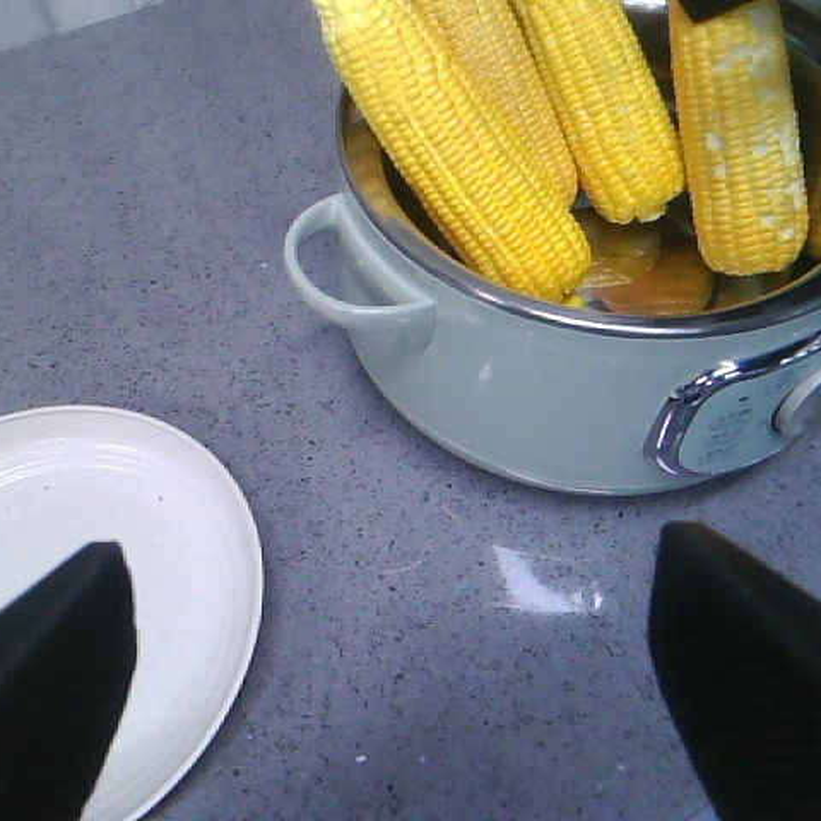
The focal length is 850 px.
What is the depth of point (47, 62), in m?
0.62
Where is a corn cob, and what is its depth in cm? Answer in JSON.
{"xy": [466, 158], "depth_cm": 35.2}
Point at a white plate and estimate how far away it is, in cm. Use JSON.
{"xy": [2, 500], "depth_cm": 39.8}
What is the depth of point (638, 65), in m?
0.40
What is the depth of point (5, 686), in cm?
8.3
